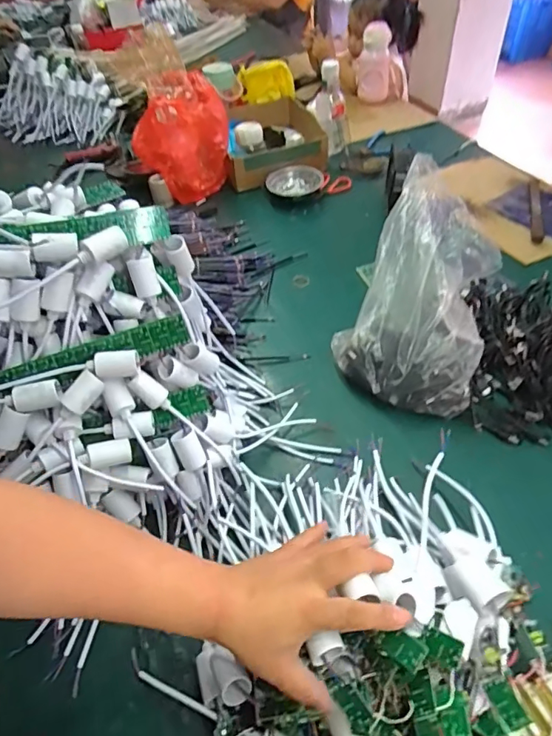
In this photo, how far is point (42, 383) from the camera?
1.663 ft

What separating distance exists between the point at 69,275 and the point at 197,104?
762 millimetres

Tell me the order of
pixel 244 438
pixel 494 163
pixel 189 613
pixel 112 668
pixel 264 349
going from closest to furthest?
pixel 189 613
pixel 112 668
pixel 244 438
pixel 264 349
pixel 494 163

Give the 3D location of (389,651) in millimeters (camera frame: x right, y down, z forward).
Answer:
(90, 226, 385)

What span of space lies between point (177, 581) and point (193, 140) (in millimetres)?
1030

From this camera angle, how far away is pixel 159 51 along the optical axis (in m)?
1.44

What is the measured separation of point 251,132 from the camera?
3.826ft

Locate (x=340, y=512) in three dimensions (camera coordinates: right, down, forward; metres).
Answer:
(0.075, 0.167, 0.560)

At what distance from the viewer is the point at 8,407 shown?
513 millimetres

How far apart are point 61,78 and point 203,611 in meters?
1.85

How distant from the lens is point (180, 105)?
109.8 centimetres

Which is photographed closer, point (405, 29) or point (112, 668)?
point (112, 668)

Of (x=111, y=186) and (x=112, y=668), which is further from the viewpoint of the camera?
(x=111, y=186)

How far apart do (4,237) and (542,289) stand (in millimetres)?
785

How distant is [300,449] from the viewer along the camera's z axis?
2.226ft

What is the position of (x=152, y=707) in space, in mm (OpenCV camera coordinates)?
(-125, 345, 491)

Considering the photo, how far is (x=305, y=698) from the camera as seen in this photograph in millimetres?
387

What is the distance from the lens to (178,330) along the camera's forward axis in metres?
0.55

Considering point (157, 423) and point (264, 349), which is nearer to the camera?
point (157, 423)

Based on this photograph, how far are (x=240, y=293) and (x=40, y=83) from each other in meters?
1.35

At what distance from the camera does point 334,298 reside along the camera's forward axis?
87.7cm

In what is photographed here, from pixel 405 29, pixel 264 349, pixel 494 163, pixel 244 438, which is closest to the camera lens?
pixel 244 438

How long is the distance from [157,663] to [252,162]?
1045 millimetres
